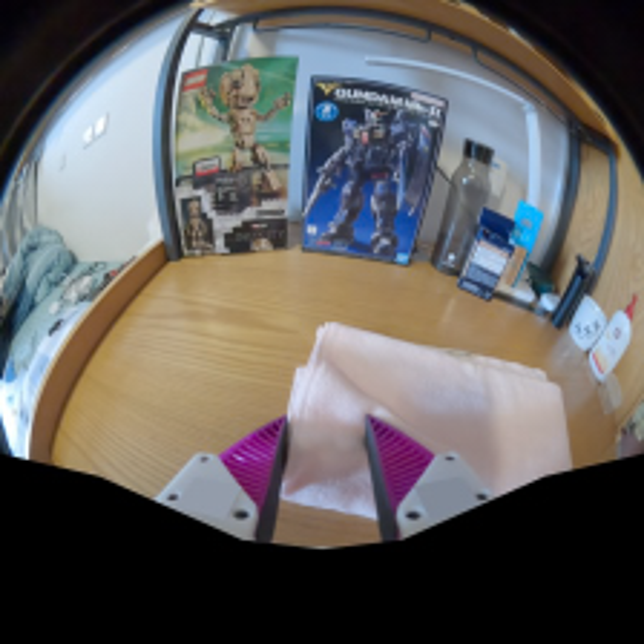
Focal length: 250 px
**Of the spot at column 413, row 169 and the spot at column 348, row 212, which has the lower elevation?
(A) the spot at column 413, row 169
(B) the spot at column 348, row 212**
(B)

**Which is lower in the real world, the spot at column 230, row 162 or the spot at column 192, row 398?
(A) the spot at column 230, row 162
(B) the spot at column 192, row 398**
(B)

